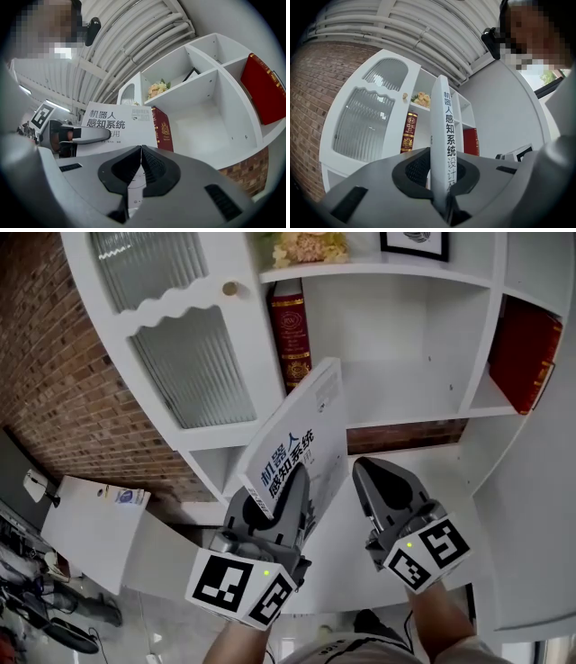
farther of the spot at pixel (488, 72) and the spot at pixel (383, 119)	spot at pixel (488, 72)
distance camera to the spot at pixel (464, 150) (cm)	56.0
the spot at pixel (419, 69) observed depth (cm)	39.6
